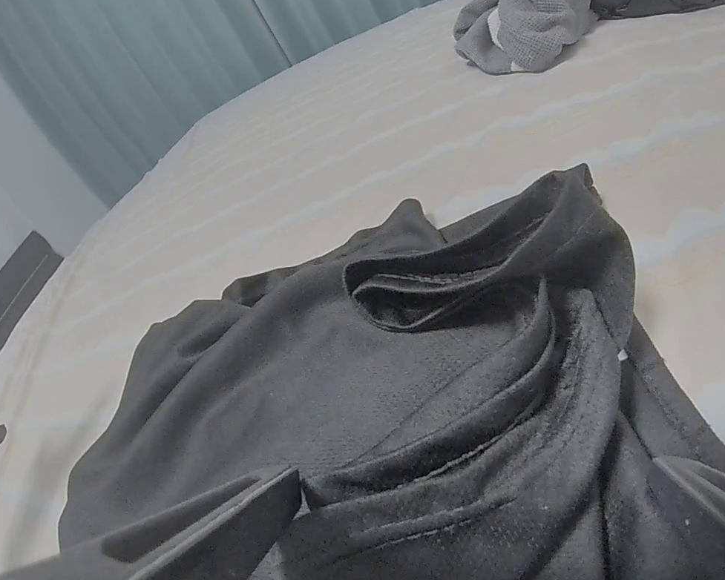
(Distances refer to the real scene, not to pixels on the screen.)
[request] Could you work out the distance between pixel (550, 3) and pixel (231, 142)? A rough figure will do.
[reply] 589 millimetres
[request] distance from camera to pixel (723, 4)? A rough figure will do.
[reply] 231 millimetres
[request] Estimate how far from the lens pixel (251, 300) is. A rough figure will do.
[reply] 215 millimetres
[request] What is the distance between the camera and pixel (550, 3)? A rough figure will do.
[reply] 262 millimetres
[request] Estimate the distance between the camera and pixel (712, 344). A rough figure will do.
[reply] 92 millimetres
